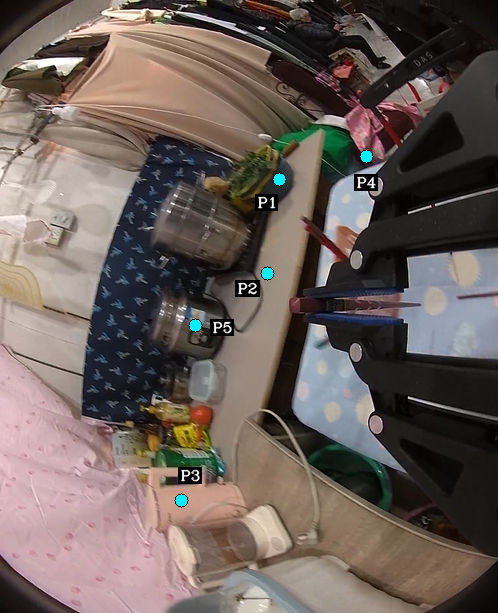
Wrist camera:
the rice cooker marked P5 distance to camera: 80.5 cm.
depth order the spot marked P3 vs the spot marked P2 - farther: The spot marked P2.
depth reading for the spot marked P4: 82.8 cm.
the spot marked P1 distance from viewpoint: 72.8 cm.
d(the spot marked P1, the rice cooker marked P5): 58.7 cm.
